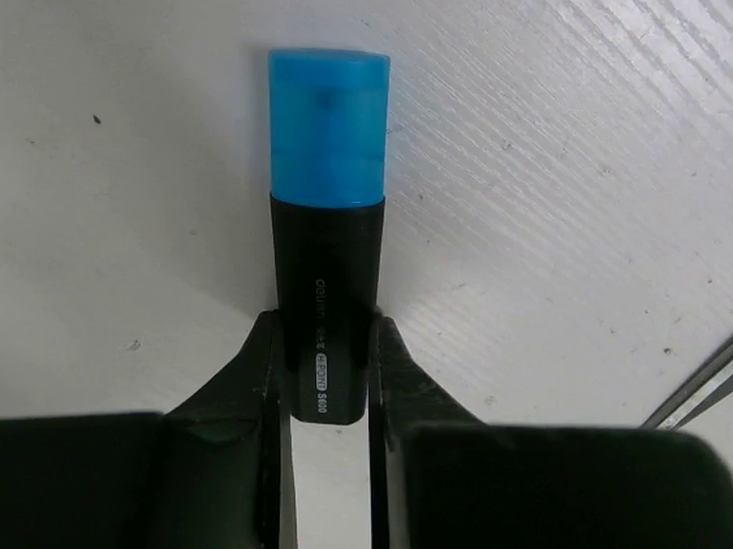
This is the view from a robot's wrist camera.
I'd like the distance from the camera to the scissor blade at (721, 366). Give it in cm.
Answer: roughly 15.8 cm
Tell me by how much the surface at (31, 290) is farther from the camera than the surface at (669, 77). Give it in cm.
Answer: roughly 2.6 cm
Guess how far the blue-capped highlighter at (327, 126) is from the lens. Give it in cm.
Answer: roughly 10.7 cm
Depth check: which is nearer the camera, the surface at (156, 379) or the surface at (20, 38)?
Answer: the surface at (20, 38)
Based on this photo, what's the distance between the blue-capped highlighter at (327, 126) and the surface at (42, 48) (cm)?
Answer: roughly 6.9 cm
